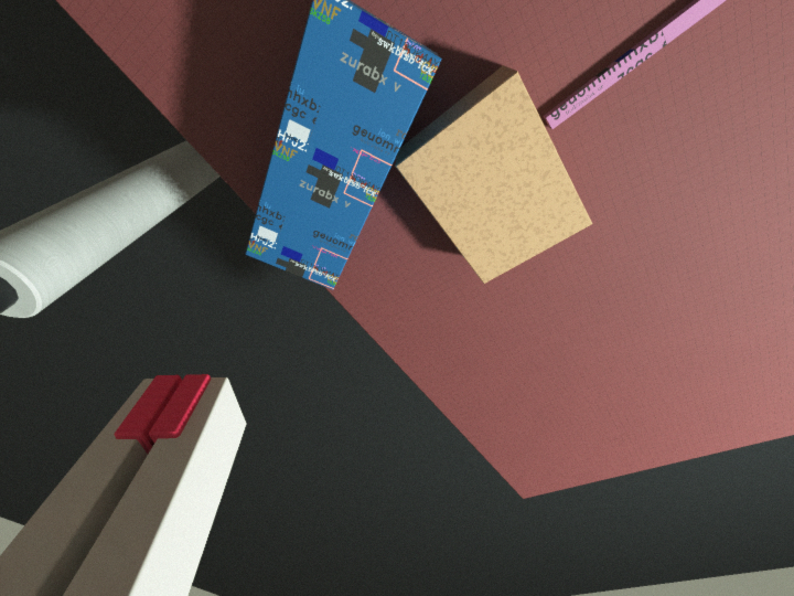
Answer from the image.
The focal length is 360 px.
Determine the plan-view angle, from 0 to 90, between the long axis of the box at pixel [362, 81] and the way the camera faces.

roughly 23°

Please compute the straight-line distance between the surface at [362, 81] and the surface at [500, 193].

roughly 5.1 inches

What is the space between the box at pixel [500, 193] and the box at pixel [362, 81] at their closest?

roughly 0.2 inches

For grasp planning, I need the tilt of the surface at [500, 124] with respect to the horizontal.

roughly 0°

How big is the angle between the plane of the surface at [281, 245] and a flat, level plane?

roughly 0°

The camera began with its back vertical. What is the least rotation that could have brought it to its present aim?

roughly 53°

